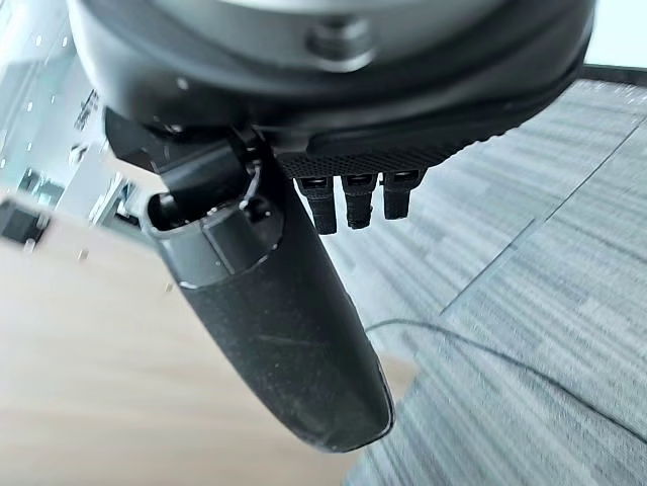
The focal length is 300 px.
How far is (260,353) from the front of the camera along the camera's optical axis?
0.217 feet

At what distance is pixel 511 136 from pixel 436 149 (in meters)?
0.914

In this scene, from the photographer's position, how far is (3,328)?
0.950 feet

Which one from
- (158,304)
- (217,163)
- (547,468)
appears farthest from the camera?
(547,468)

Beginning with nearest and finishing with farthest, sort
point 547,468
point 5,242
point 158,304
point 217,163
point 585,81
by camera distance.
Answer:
point 217,163, point 5,242, point 158,304, point 547,468, point 585,81

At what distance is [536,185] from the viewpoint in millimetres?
693

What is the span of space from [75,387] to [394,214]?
0.400 meters

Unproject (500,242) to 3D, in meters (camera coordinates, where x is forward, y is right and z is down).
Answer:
(0.690, 0.400, -0.024)

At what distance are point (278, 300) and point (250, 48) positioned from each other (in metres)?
0.043

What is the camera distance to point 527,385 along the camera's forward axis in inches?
21.19

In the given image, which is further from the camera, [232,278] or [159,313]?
[159,313]

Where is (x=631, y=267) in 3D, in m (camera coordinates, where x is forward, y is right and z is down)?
(0.508, 0.517, 0.024)

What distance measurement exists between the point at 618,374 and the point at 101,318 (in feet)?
2.334

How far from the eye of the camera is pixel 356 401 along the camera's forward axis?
0.078 metres

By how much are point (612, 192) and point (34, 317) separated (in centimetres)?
89.9

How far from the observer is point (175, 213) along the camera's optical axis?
0.063 meters

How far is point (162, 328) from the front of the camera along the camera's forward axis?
0.357 m

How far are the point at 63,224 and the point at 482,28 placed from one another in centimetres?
36.5

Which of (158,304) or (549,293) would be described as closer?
(158,304)

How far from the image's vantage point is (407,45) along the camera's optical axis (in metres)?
0.045

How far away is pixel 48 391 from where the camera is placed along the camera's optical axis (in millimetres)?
325

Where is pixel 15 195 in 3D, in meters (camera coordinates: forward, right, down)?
(0.272, -0.279, -0.052)

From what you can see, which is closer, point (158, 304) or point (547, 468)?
point (158, 304)
